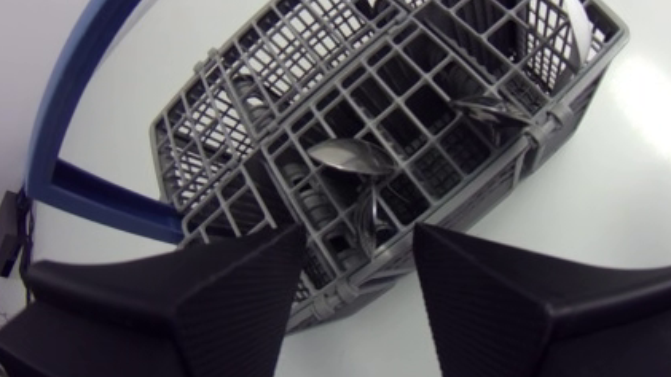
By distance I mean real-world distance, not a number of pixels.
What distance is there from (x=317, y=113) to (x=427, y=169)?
5.2cm

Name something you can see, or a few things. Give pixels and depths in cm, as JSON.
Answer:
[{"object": "spoon", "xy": [348, 158], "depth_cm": 11.8}]

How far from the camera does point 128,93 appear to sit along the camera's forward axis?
447 mm

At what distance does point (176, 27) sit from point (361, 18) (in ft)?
1.28

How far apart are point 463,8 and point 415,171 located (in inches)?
2.86

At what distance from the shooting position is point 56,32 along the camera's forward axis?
429 mm

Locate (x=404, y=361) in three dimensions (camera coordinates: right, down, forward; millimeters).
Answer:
(45, 122, 228)

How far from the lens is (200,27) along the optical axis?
0.40 m

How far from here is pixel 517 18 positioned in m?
0.12

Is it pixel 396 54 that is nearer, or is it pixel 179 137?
pixel 396 54

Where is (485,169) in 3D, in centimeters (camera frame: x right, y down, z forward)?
(5.1, -0.6, 11.6)

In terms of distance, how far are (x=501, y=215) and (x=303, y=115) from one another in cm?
14.7

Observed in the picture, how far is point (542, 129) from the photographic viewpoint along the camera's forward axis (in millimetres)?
108

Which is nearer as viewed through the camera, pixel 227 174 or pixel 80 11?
pixel 227 174

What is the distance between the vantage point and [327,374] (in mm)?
249

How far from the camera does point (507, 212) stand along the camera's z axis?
21.7cm

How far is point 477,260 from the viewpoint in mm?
68

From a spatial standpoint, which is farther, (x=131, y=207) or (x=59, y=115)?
(x=131, y=207)
